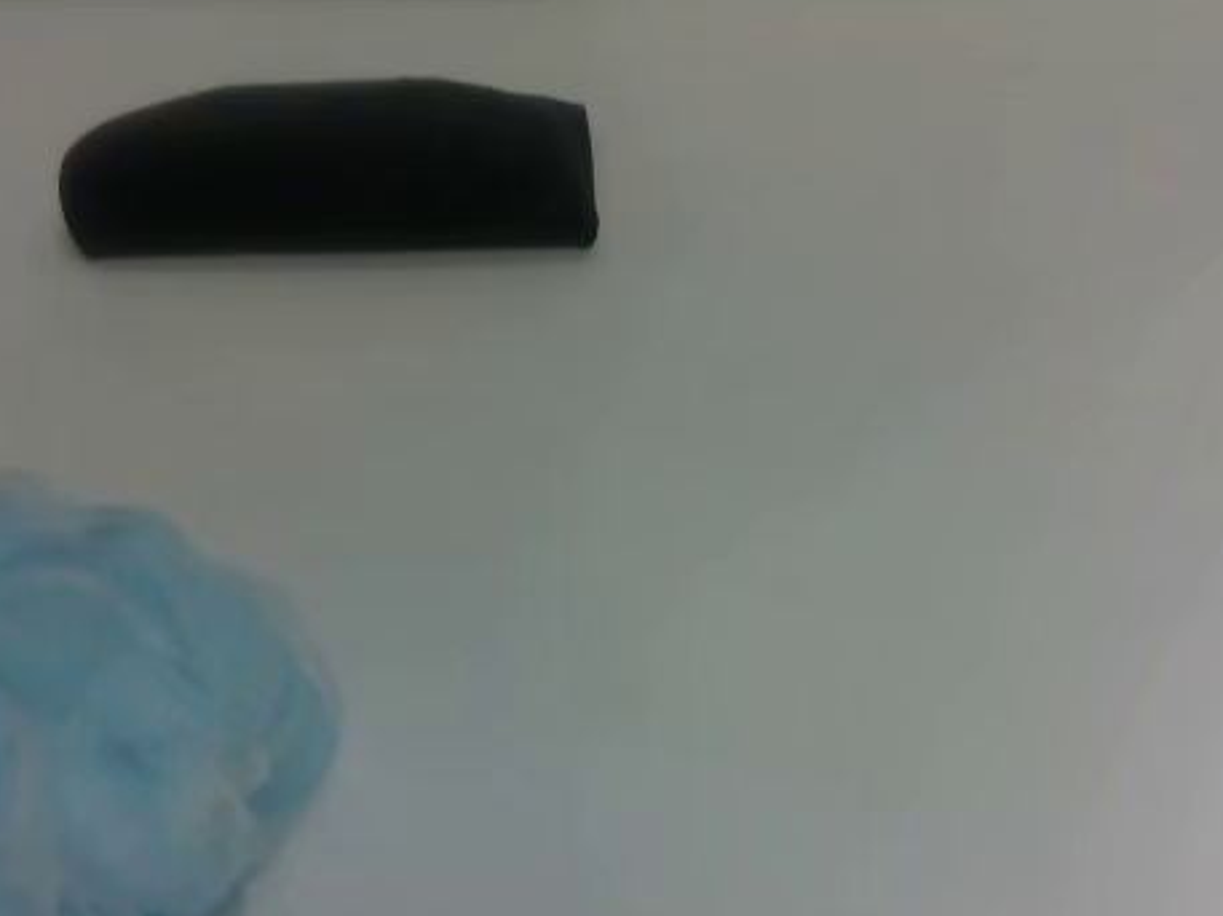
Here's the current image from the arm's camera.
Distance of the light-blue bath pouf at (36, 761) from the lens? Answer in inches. 12.6 in
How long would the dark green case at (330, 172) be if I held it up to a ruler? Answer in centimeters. 16.9 cm
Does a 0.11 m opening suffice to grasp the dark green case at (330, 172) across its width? yes
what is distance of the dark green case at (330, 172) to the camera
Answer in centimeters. 52.0 cm
